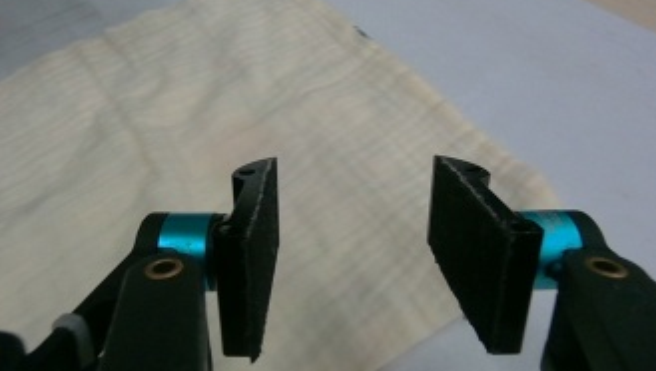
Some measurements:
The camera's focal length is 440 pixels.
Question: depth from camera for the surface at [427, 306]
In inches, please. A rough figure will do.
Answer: 7 inches

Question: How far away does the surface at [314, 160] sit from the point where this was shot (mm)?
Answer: 226 millimeters

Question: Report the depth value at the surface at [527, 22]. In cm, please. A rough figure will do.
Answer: 28 centimeters

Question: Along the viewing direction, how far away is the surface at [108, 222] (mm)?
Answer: 209 millimeters

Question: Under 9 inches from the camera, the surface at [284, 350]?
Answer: yes

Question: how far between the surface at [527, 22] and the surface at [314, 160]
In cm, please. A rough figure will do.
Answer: 18 centimeters

